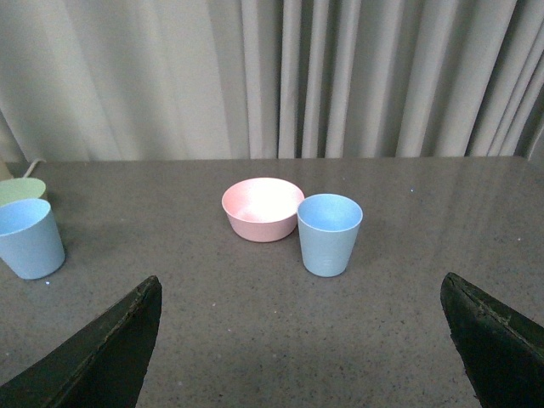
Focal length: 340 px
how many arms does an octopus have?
an octopus has eight arms.

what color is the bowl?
the bowl is pink.

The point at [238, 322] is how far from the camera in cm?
37.0 centimeters.

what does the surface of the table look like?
it's dark with small light specks and scuffs scattered over it.

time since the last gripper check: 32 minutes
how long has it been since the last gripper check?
it's been 32 minutes since the last gripper check.

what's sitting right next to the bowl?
a cup is right next to the bowl.

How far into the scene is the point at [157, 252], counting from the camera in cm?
47.0 centimeters.

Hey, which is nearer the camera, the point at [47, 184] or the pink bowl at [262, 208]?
The pink bowl at [262, 208].

